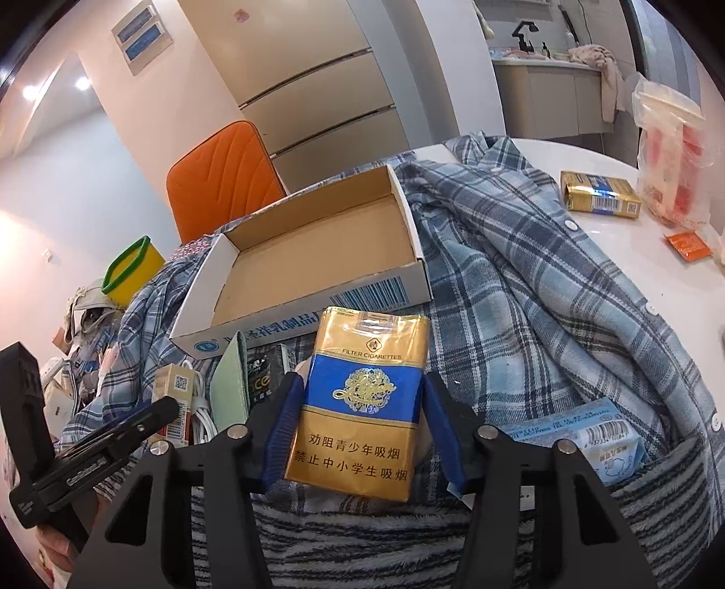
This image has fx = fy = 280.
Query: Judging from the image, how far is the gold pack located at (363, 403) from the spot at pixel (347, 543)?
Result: approx. 66 mm
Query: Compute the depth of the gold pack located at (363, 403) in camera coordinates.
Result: approx. 111 mm
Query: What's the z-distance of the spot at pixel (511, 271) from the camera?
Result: approx. 171 mm
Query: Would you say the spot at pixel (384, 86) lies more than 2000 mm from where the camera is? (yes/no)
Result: no
